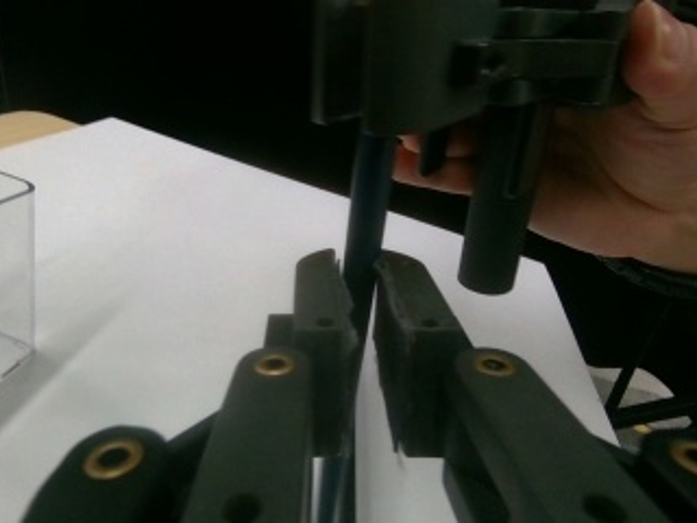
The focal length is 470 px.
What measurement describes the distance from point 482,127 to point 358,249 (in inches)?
4.69

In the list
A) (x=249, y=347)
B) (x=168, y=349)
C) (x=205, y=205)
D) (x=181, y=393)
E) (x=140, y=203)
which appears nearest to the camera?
(x=181, y=393)

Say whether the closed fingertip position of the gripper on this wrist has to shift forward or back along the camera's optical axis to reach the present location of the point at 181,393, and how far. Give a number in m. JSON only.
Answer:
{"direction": "forward", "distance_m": 0.106}

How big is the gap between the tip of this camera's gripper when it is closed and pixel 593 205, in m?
0.137

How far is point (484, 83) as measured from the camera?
0.107 metres

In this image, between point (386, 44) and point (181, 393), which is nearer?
point (386, 44)

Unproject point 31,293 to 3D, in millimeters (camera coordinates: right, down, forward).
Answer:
(-136, 14, 192)

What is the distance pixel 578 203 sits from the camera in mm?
205

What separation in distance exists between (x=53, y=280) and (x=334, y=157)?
60.1 centimetres

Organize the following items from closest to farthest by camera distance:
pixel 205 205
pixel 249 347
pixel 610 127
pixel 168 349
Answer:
pixel 610 127 < pixel 168 349 < pixel 249 347 < pixel 205 205

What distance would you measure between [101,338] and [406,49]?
217mm

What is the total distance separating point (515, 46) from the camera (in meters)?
0.107

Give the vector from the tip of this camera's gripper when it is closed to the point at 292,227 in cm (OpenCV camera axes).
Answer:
(-4.9, -3.7, 29.4)

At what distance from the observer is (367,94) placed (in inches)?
3.18

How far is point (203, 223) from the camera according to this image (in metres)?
0.367

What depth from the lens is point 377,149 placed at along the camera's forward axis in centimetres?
9.2

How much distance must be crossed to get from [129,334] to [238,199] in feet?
0.674

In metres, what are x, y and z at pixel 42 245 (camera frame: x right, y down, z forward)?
(-0.192, -0.010, 0.281)

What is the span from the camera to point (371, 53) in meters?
0.078

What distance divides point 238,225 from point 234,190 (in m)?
0.069

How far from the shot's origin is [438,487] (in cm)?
22.2

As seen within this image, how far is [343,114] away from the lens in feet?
0.273

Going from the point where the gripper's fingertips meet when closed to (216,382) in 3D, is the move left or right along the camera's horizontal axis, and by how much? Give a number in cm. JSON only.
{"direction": "left", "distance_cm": 6.7}

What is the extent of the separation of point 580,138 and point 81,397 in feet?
0.768

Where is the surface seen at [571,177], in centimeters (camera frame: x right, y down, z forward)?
(9.2, -3.5, 20.4)

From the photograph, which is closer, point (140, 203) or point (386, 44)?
point (386, 44)

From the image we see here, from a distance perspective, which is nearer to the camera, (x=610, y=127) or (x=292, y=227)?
(x=610, y=127)
